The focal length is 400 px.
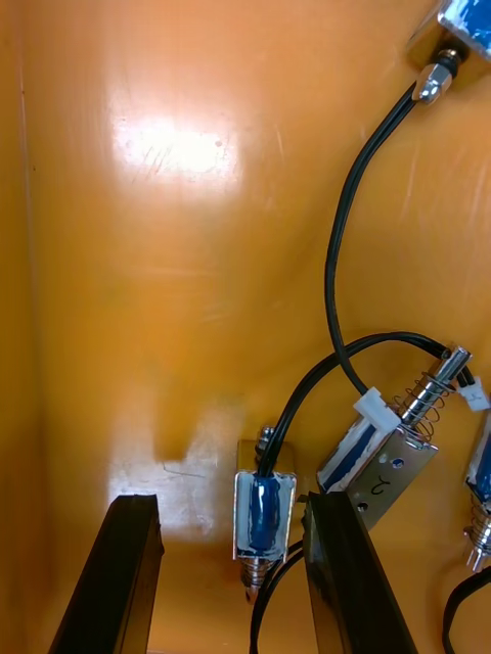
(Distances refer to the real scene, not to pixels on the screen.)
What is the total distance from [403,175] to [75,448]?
11.3cm

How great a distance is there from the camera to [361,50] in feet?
0.28

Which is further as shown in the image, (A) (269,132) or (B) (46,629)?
(B) (46,629)

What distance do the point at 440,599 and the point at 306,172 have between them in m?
0.14

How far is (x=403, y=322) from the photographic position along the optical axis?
10.2cm

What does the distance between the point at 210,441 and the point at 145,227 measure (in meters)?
0.06

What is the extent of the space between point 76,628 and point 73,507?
6.0 cm

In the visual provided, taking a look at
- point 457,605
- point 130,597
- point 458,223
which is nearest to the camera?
point 130,597

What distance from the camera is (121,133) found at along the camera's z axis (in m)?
0.09

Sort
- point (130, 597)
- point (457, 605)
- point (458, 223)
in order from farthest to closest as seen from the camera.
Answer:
1. point (457, 605)
2. point (458, 223)
3. point (130, 597)

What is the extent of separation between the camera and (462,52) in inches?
2.92

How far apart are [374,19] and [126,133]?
0.193ft

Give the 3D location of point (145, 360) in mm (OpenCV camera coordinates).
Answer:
(-24, 12, 107)

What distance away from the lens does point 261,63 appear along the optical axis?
87 mm

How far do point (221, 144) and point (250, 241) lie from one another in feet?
0.08

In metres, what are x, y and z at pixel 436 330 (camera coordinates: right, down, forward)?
(0.051, 0.003, 0.102)

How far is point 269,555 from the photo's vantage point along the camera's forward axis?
0.356ft

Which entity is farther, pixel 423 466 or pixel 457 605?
pixel 457 605

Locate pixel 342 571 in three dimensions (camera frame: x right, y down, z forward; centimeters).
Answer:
(2.0, 4.8, 7.5)

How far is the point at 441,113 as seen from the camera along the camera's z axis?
0.291ft

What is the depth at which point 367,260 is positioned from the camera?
0.322ft

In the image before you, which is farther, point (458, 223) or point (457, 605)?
point (457, 605)

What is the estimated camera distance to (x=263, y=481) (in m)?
0.10
